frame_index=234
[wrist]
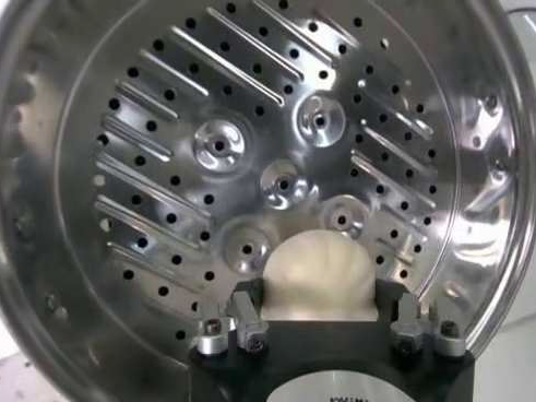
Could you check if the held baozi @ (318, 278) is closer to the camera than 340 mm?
Yes.
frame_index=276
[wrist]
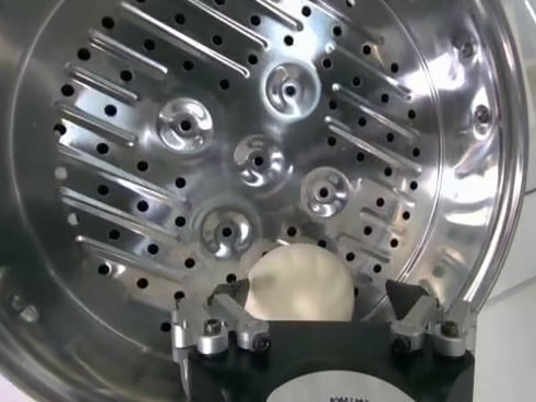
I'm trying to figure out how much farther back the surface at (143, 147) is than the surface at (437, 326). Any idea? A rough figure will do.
Relative to the camera, the surface at (143, 147) is deeper than the surface at (437, 326) by 75 mm.
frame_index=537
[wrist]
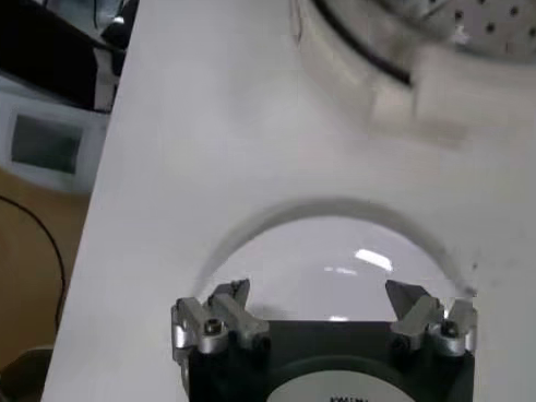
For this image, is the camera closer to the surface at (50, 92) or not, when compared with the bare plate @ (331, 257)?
No.
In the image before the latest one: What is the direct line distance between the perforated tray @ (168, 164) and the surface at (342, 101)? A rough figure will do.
The distance separating the perforated tray @ (168, 164) and the surface at (342, 101) is roughly 125 mm.
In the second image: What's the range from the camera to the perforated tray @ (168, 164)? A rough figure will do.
Measured from the camera, the perforated tray @ (168, 164) is 232 mm away.
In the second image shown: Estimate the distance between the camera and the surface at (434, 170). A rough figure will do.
The depth at the surface at (434, 170) is 264 mm.
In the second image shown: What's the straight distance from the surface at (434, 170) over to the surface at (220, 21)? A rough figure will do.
The estimated distance from the surface at (220, 21) to the surface at (434, 170) is 185 mm.
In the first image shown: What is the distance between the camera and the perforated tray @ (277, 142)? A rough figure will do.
Seen from the camera, the perforated tray @ (277, 142) lies at a depth of 248 mm.
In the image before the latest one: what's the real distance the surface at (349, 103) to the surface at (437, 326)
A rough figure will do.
In the real scene, the surface at (349, 103) and the surface at (437, 326) are separated by 159 mm, point to point.
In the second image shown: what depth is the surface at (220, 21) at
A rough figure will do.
The range from the camera to the surface at (220, 21) is 228 mm.
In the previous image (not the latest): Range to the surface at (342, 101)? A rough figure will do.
The depth of the surface at (342, 101) is 248 mm.
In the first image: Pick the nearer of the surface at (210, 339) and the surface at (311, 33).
Of the two, the surface at (210, 339) and the surface at (311, 33), the one nearest the camera is the surface at (210, 339).
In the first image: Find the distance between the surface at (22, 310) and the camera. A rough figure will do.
Relative to the camera, the surface at (22, 310) sits at a depth of 171 mm.
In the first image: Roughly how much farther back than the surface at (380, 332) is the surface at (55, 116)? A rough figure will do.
Relative to the surface at (380, 332), the surface at (55, 116) is further back by 64 mm.
